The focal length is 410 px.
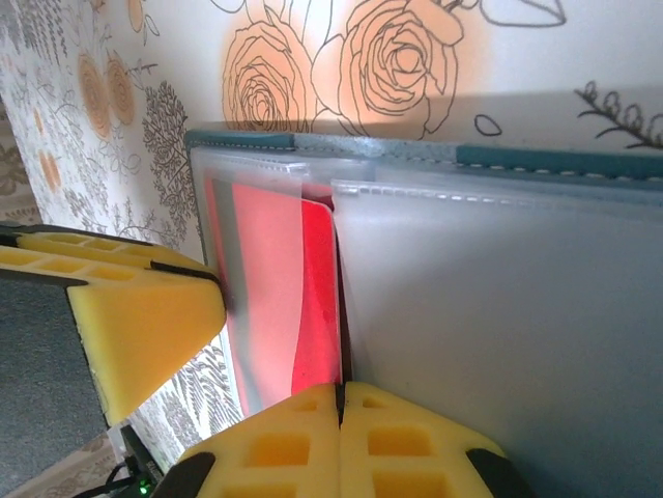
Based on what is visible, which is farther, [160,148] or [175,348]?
[160,148]

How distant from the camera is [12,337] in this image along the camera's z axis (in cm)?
8.6

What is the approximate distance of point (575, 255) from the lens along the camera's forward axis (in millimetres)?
51

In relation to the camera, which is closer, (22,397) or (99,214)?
(22,397)

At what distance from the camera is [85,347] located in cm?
9.0

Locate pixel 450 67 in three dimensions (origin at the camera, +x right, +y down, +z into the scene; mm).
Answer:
(18, -28, 63)

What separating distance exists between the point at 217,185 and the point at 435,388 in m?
0.076

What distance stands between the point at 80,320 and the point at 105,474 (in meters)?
0.748

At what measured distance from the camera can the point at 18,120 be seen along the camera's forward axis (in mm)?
404

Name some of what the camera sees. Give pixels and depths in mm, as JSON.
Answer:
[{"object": "thin red credit card", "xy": [316, 301], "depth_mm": 88}]

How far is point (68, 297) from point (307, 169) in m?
0.059

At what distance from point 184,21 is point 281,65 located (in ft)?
0.154

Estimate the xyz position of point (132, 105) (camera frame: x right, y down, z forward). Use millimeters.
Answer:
(-83, -59, 165)

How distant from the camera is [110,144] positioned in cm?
20.2

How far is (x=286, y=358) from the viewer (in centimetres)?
10.5

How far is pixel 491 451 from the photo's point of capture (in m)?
0.062

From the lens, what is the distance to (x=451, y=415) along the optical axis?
73 millimetres

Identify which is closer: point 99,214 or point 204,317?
point 204,317
